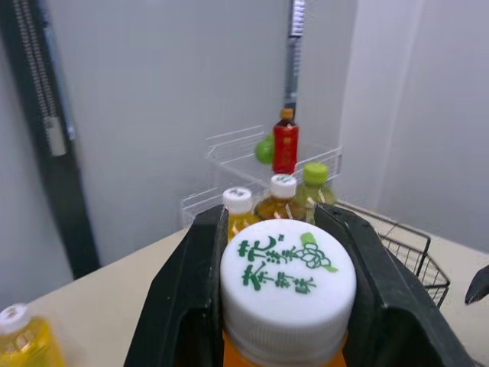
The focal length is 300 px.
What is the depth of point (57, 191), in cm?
66.5
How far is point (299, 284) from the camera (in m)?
0.065
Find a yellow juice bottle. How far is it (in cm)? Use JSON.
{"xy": [27, 344], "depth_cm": 35.8}
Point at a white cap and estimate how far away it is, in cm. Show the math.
Location: (289, 279)
Edge pixels: (221, 293), (354, 293)
Size in the image = 354 - 221 = 133 px
Physical size ≈ 2.9 cm
Depth = focal length * physical size / size in the image = 300 * 2.9 / 133 = 6.5 cm
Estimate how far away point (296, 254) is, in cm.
7.1
